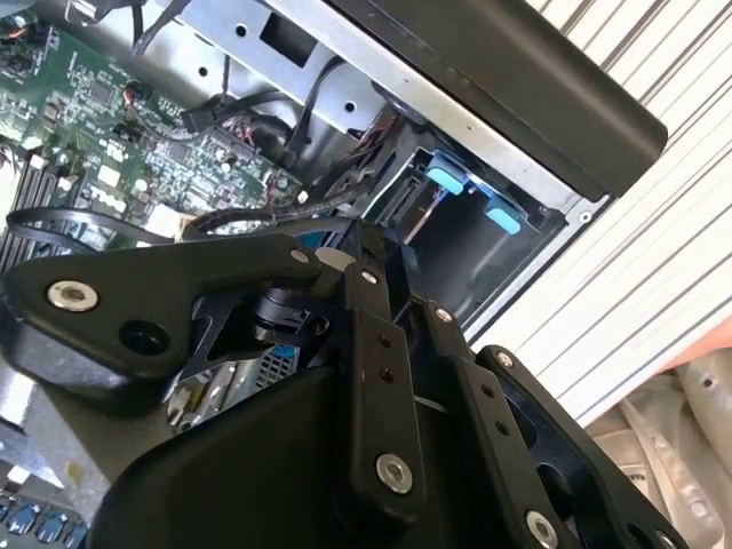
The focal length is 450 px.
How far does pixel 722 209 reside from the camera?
357mm

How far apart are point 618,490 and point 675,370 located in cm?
80.1

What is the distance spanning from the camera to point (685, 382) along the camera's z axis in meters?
0.71

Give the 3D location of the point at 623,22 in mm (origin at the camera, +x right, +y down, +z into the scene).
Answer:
(170, -164, 293)

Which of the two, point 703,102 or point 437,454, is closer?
point 437,454

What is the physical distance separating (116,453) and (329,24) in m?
0.14

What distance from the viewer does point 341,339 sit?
0.303 feet

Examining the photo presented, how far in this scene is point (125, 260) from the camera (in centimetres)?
7.9

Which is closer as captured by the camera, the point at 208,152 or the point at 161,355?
the point at 161,355

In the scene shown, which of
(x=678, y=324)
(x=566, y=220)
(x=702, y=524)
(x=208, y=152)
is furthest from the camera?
(x=702, y=524)

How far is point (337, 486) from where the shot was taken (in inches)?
2.48

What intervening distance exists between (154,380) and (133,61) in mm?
308

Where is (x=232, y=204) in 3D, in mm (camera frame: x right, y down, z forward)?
(-97, -51, 334)

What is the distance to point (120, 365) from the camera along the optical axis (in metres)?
0.06

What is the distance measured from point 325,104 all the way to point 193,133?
10.7cm

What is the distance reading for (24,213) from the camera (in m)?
0.20

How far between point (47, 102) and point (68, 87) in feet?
0.06

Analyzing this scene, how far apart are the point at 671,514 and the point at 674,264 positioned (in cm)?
35.7

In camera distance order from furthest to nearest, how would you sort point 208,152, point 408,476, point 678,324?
point 678,324
point 208,152
point 408,476

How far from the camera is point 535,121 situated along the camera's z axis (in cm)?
16.1

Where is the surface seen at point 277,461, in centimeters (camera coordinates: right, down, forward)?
(-1.3, 2.7, 6.5)

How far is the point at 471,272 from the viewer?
0.24 meters

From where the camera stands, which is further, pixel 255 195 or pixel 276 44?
pixel 255 195
